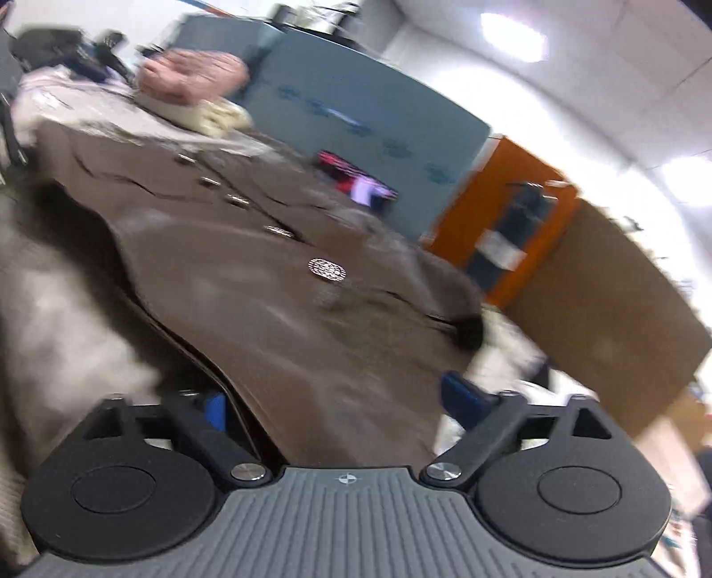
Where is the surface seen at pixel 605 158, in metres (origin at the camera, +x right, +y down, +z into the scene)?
(3.066, -1.619, 2.758)

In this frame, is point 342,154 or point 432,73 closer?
point 342,154

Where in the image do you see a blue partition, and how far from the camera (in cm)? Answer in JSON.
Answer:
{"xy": [356, 111], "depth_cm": 55.3}

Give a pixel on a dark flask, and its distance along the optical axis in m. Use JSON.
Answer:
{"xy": [512, 236], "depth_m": 0.481}

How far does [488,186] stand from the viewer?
1.782 feet

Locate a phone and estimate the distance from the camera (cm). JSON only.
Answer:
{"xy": [356, 182], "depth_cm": 58.2}

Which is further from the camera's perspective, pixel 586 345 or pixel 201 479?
pixel 586 345

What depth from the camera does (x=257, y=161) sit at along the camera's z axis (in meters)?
0.48

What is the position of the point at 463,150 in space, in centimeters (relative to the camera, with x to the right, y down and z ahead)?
(21.1, -25.8, 52.4)

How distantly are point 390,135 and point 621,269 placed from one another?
490 mm

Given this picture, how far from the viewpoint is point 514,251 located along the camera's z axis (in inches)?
19.27

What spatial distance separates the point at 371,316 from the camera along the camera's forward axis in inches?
10.55

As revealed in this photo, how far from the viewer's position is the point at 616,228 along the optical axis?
1.427 ft

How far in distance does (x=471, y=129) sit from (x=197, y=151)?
45.2cm

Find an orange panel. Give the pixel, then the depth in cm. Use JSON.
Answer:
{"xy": [500, 206], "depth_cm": 53.7}

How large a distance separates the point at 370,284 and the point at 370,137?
38.3 cm

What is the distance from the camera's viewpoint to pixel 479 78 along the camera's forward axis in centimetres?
323.7

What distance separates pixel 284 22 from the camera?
25.50 inches

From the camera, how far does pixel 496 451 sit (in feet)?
0.21

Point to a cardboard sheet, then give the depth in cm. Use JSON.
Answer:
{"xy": [614, 303], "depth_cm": 44.9}

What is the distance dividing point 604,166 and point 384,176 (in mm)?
3928

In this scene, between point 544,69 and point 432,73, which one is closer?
point 544,69
